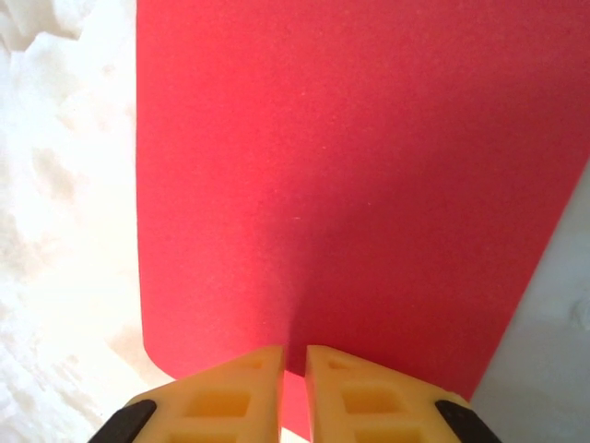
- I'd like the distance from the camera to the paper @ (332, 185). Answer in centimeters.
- 7.5 cm
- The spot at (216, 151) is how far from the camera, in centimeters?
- 8.6 cm
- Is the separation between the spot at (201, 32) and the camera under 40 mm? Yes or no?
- no
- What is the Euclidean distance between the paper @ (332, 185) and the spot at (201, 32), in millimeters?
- 45 mm
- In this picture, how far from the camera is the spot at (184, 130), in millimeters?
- 88 mm
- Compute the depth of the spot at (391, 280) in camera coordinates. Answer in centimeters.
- 7.5 cm
